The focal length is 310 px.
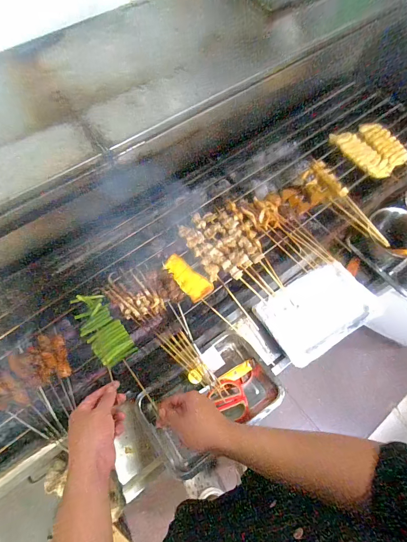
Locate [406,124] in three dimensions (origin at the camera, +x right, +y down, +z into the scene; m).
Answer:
(0.590, -0.426, 0.915)

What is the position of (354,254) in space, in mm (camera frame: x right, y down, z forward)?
(454, -49, 934)

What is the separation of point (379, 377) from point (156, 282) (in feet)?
5.22

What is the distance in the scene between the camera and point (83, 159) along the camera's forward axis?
1.757 ft

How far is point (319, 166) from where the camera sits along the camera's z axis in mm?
812

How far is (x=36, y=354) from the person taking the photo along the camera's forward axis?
579mm

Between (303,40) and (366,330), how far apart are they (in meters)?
1.44

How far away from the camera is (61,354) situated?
22.83 inches

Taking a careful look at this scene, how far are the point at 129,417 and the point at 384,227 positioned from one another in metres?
0.88

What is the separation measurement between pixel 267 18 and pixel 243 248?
592mm

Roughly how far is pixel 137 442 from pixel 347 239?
31.56 inches

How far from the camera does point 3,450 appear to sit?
0.54 metres

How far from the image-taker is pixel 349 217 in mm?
742

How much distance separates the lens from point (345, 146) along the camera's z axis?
0.83 meters

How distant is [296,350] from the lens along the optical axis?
2.548 feet

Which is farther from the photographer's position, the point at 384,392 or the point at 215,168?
the point at 384,392

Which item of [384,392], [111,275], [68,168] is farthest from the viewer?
[384,392]

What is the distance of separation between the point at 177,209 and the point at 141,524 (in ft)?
3.94

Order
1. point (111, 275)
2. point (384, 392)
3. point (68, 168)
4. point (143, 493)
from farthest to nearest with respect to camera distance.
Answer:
point (384, 392) → point (143, 493) → point (111, 275) → point (68, 168)

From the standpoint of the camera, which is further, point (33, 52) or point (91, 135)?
point (33, 52)

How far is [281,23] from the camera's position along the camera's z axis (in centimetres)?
82.1

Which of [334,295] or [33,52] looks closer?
[33,52]

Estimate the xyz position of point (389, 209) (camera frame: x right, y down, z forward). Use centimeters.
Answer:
(52.6, -17.4, 88.1)
